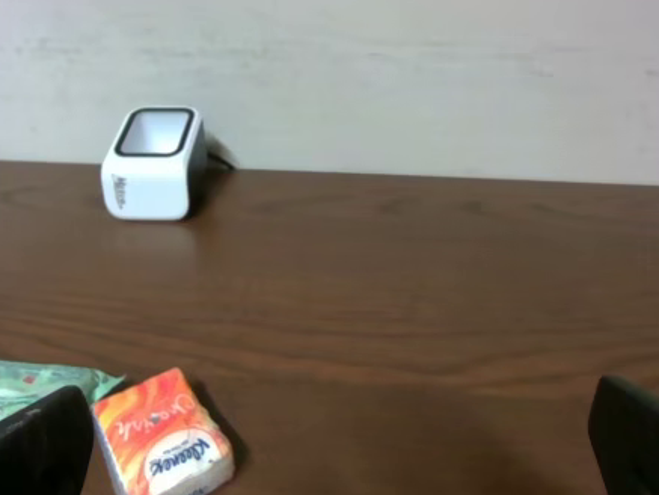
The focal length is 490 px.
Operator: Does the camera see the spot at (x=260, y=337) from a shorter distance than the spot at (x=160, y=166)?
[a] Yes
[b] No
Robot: a
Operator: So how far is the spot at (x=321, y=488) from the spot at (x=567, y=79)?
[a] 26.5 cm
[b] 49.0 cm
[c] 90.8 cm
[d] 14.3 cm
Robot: b
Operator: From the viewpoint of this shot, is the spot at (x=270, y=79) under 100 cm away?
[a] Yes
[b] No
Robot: a
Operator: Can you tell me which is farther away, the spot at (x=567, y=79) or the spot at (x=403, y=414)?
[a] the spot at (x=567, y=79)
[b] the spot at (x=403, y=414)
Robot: a
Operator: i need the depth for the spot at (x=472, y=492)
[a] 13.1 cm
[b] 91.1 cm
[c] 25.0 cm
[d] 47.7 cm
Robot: c
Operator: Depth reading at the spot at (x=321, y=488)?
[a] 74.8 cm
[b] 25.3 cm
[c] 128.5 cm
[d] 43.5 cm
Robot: b
